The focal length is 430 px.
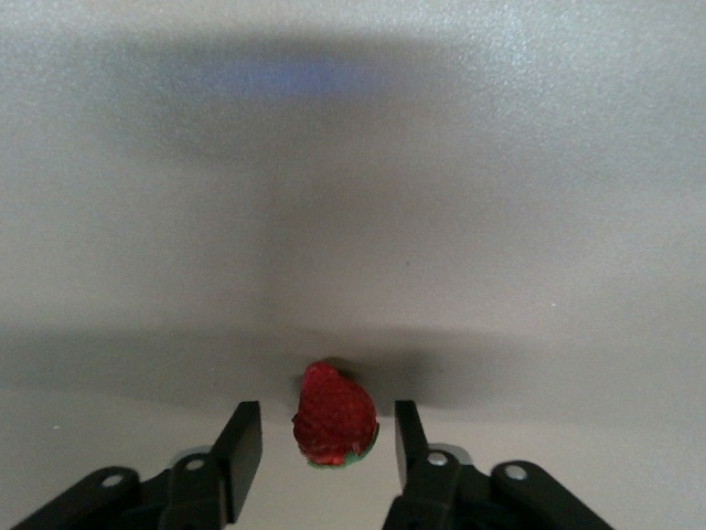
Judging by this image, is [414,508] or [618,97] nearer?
[414,508]

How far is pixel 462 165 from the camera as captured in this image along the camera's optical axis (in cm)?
13.1

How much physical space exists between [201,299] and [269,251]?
0.111 ft

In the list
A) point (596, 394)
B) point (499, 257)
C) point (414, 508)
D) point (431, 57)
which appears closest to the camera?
point (414, 508)

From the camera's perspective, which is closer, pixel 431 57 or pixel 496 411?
pixel 431 57

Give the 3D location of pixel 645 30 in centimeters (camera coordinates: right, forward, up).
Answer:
(7.8, 11.3, 6.3)

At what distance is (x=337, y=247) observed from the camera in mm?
145

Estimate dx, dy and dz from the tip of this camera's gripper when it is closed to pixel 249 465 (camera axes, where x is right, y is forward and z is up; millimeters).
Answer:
(-25, -20, -7)

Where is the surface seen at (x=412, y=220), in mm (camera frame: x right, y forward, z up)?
(18, 139, 15)

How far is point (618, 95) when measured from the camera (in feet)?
0.394

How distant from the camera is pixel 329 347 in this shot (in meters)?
0.162

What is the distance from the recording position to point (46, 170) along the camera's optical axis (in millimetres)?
140

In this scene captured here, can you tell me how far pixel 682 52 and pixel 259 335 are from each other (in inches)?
6.20

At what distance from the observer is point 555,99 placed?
12.2 centimetres

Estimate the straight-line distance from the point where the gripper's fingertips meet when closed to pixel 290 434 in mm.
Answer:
27

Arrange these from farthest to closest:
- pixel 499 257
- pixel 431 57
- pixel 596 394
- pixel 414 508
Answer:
pixel 596 394 > pixel 499 257 > pixel 431 57 > pixel 414 508

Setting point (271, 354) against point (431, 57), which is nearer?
point (431, 57)

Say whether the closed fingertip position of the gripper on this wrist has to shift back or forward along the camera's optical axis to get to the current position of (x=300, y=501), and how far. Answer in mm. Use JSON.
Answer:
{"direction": "forward", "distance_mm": 35}

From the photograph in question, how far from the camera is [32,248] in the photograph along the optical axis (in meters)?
0.152

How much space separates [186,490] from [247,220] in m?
0.081

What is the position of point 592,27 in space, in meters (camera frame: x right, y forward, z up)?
(0.064, 0.114, 0.065)

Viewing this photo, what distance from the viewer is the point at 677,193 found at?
0.427 feet

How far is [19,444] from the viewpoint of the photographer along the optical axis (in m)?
0.195

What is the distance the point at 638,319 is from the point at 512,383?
49mm

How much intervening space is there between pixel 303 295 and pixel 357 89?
0.071m

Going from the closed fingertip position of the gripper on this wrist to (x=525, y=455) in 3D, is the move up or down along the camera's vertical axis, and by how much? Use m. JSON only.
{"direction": "down", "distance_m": 0.020}

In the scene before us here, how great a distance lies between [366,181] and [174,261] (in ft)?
0.242
